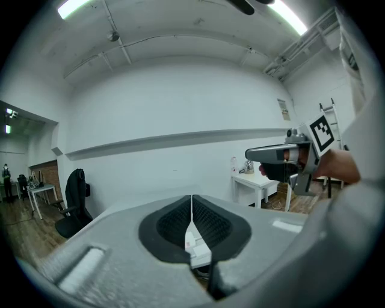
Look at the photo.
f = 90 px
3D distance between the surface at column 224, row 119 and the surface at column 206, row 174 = 2.9 ft.
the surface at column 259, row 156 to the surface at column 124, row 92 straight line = 6.1 ft.
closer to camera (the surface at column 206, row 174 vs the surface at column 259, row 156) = The surface at column 259, row 156.
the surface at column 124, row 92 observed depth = 3.7 ft.
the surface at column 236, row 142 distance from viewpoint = 4.7 ft.
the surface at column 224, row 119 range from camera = 4.2 ft.
